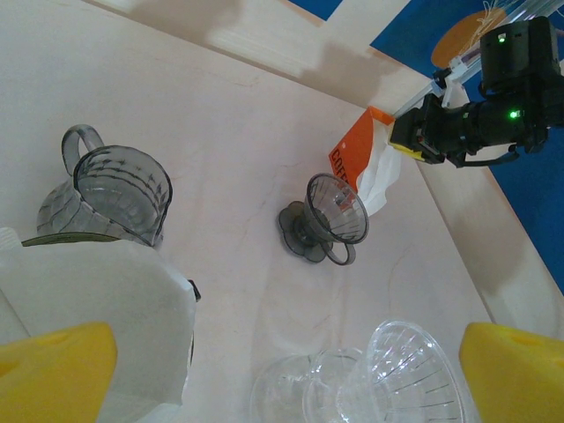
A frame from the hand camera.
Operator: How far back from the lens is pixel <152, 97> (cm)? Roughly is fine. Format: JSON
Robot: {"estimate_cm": 47}
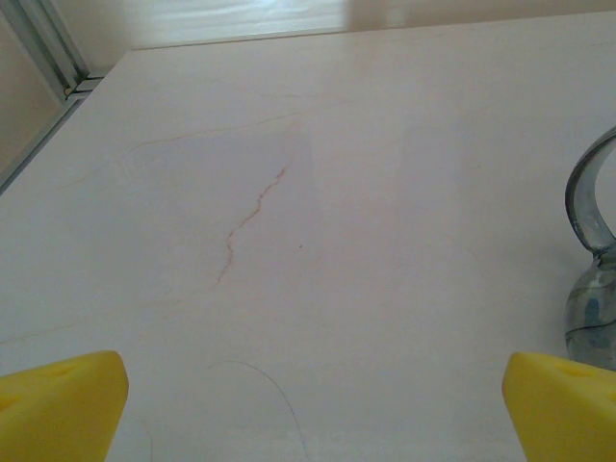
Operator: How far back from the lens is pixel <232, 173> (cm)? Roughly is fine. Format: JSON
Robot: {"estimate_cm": 26}
